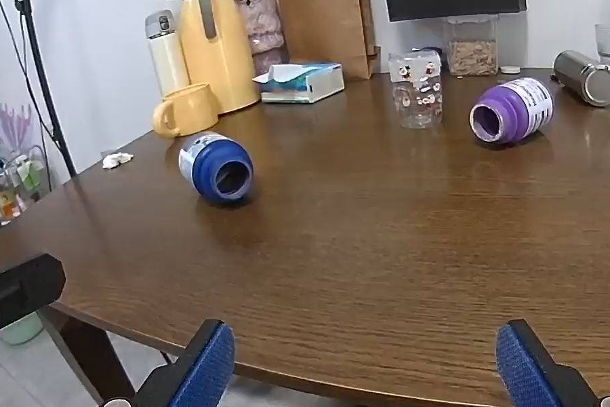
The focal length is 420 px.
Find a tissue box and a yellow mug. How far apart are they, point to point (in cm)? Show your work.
Tissue box: at (290, 82), depth ≈ 71.1 cm
Yellow mug: at (188, 110), depth ≈ 67.0 cm
Gap in the image plane ≈ 18.4 cm
Depth gap = 71.1 − 67.0 = 4.1 cm
Distance = √(gap in the image plane² + depth gap²) = √(18.4² + 4.1²) = 18.9 cm
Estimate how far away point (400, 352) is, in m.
0.212
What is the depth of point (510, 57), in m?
0.810
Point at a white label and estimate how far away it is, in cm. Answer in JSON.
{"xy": [535, 94], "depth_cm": 41.4}
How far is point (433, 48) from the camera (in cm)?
83.4
